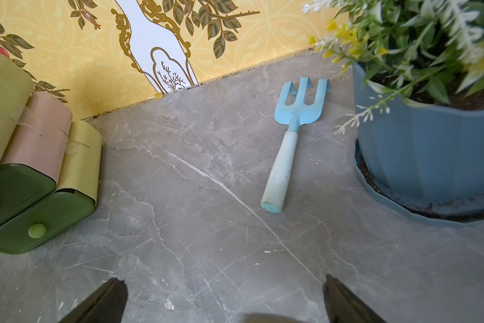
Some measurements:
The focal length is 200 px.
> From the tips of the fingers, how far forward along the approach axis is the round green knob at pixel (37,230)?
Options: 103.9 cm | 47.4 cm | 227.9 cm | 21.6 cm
21.6 cm
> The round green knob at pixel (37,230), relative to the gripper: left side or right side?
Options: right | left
left
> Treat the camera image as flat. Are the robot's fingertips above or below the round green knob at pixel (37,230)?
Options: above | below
below
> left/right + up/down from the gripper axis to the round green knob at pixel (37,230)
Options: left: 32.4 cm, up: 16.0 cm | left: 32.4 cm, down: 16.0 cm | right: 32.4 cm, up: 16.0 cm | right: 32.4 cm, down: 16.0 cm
left: 32.4 cm, down: 16.0 cm
